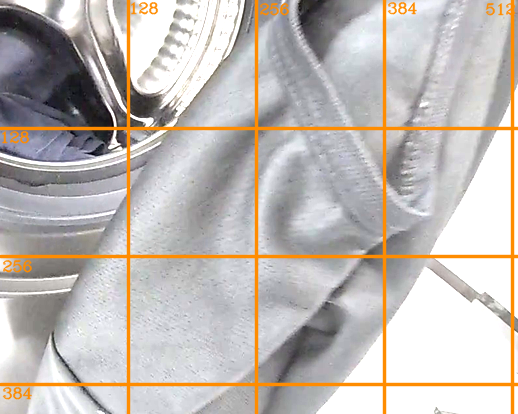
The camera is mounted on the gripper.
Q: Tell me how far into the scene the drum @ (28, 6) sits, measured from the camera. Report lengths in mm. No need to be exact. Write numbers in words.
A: three hundred forty-eight millimetres
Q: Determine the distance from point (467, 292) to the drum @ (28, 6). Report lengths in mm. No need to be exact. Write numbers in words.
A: two thousand six hundred twenty-five millimetres
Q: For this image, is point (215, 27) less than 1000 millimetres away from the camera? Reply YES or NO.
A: YES
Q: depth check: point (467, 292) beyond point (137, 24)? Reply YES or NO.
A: YES
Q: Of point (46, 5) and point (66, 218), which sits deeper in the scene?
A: point (46, 5)
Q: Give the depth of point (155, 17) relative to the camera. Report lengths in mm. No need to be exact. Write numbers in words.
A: four hundred eighty-two millimetres
